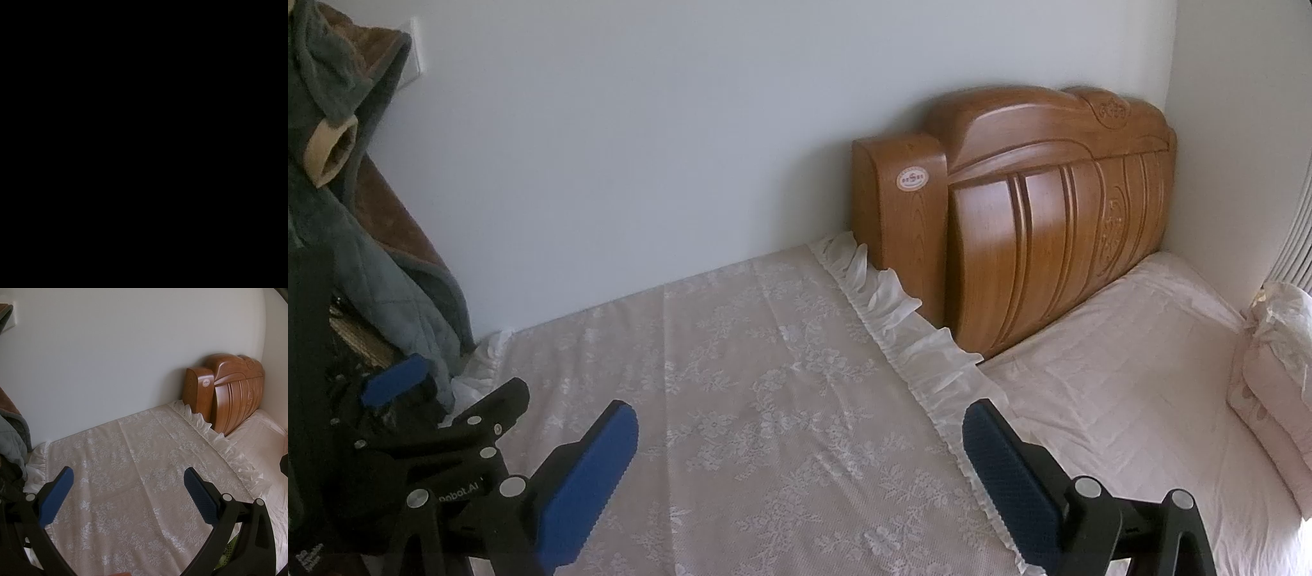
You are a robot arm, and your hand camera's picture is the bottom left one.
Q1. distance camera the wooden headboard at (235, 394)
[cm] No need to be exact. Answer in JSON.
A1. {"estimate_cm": 69}

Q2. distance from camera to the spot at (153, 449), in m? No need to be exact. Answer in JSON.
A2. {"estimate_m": 0.45}

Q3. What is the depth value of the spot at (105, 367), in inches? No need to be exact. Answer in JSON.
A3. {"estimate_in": 16}

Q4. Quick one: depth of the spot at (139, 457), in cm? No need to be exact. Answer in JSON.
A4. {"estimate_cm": 42}

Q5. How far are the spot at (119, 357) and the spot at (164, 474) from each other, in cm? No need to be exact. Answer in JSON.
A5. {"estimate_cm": 40}

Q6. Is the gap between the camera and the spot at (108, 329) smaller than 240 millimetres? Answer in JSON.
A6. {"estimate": false}

